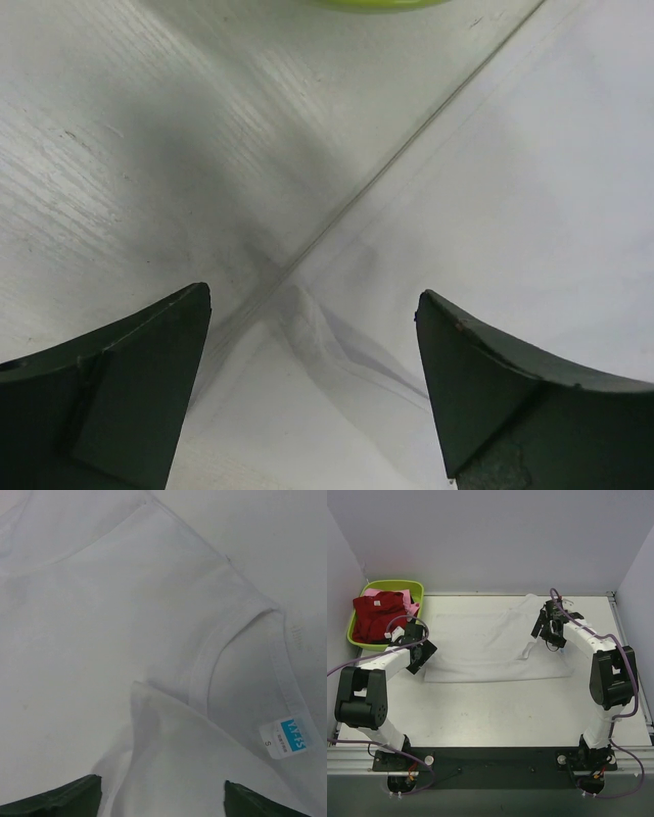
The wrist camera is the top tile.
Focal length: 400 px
Compute the distance along the gripper's forward axis from the finger tips to the white t-shirt at column 511, row 184. Give it in metres.
about 0.065m
Where does the white t-shirt at column 511, row 184 sit laterally compared with the fingertips, in metres?
right: 0.093m
